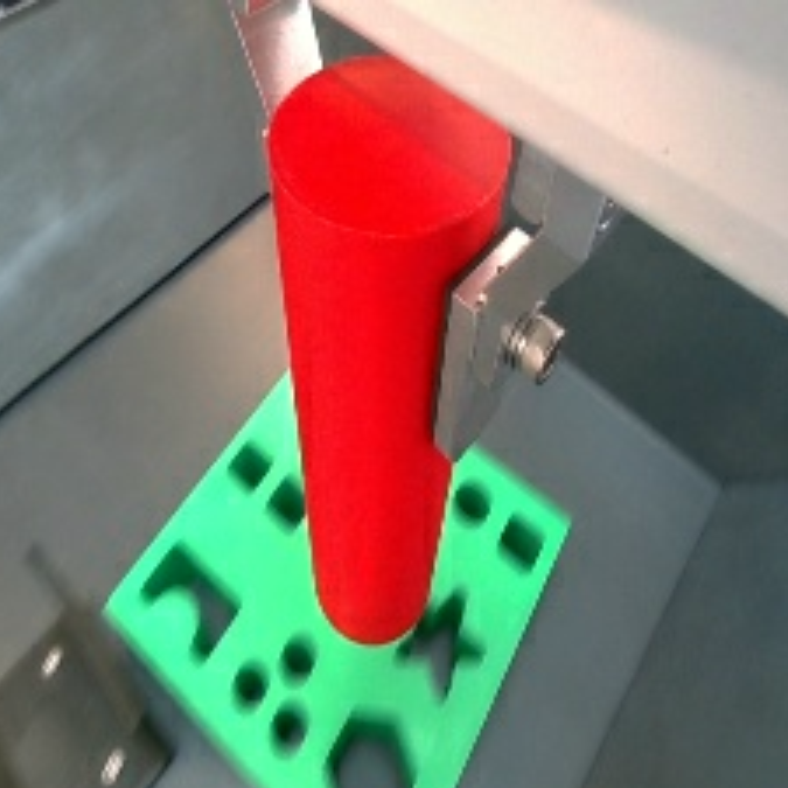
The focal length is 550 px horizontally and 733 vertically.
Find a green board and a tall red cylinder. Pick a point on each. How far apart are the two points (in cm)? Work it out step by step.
Green board: pixel (243, 677), depth: about 35.0 cm
Tall red cylinder: pixel (386, 183), depth: about 11.0 cm
Offset in the image plane: about 17.0 cm
Depth offset = 35.0 - 11.0 = 24.0 cm
Straight-line distance = sqrt(offset in the image plane^2 + depth offset^2) = sqrt(17.0^2 + 24.0^2) = 29.4 cm
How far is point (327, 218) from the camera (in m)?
0.107
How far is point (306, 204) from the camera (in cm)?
10.9
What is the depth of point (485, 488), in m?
0.400
